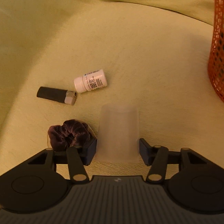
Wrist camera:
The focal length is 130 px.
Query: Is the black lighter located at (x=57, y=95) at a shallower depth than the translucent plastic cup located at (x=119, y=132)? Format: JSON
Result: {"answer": false}
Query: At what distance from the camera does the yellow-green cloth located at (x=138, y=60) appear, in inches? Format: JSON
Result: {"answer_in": 7}
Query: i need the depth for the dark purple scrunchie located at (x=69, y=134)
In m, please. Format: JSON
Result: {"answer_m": 0.14}
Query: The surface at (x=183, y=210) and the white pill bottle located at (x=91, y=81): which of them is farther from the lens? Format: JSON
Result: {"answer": "white pill bottle located at (x=91, y=81)"}
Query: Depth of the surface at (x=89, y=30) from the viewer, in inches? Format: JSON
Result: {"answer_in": 9}
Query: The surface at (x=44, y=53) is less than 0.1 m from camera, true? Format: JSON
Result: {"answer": false}
